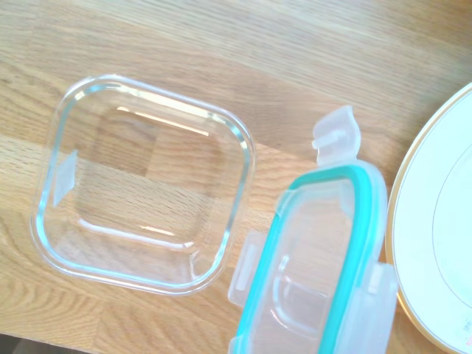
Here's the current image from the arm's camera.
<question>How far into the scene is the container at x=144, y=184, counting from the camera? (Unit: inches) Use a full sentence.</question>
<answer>Along the camera's viewing axis, the container at x=144, y=184 is 13.2 inches out.</answer>
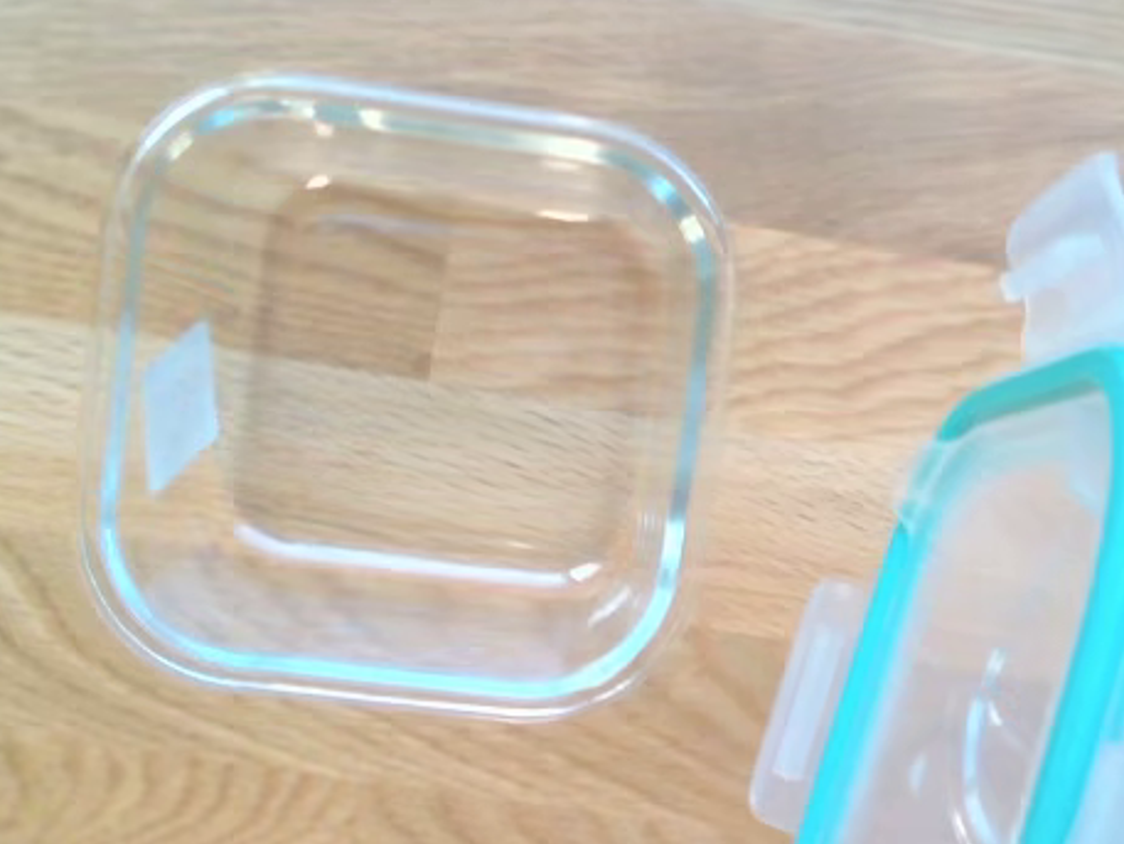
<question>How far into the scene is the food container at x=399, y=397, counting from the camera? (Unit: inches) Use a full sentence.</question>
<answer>Along the camera's viewing axis, the food container at x=399, y=397 is 14.2 inches out.</answer>
